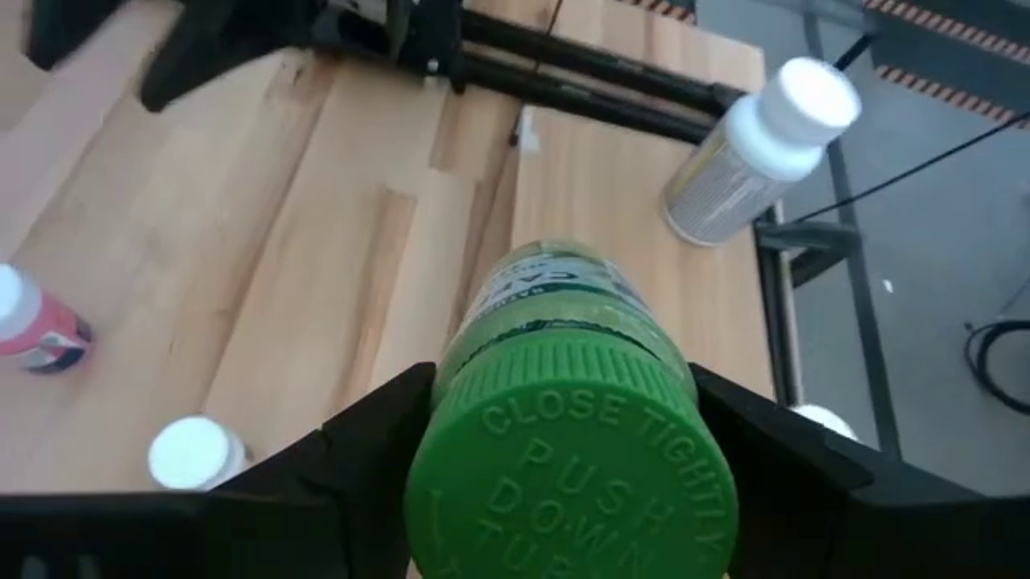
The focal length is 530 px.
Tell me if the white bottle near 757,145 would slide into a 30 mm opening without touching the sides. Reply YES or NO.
NO.
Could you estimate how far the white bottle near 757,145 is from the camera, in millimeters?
It's about 320 mm away.
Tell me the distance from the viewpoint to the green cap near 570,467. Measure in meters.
Looks like 0.064 m.
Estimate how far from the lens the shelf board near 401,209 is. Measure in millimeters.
I'd estimate 405 mm.
